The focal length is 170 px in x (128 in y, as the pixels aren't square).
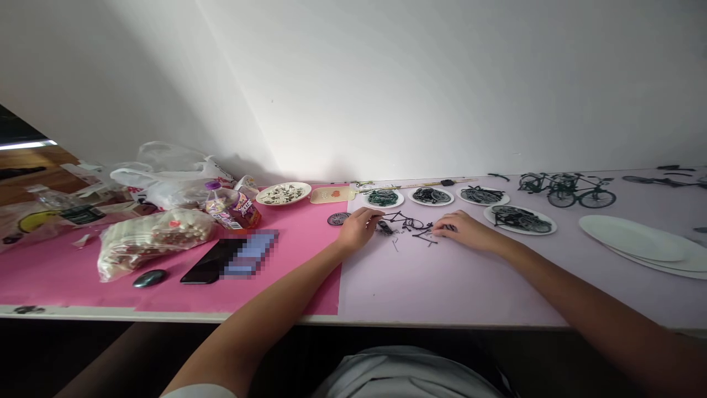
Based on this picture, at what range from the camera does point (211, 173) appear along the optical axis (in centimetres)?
66.3

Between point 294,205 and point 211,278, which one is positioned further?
point 294,205

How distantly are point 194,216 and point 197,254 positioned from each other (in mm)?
141

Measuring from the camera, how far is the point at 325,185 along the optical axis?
769 millimetres

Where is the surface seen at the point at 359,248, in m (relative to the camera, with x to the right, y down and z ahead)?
(0.015, 0.142, 0.382)

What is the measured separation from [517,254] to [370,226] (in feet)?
0.893

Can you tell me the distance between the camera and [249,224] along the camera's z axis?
1.680ft

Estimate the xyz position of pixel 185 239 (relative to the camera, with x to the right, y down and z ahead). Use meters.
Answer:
(-0.441, 0.141, 0.458)

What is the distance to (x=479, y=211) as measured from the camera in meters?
0.518

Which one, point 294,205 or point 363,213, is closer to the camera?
point 363,213

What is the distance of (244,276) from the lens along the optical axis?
0.385m

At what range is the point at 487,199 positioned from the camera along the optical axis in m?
0.566

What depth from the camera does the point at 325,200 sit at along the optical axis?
66.2 centimetres

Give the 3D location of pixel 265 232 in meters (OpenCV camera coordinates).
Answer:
(-0.251, 0.125, 0.500)

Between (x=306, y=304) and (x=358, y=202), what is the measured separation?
0.400 m

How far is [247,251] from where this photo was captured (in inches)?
17.20

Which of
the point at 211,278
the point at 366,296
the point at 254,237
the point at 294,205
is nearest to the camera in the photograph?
the point at 366,296

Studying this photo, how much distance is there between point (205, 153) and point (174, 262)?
22.71 inches

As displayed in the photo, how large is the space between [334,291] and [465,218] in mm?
344

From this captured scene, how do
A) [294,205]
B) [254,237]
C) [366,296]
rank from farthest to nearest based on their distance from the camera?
[294,205] → [254,237] → [366,296]

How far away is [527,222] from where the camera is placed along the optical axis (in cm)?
45.6

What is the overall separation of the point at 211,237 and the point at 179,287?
0.161m
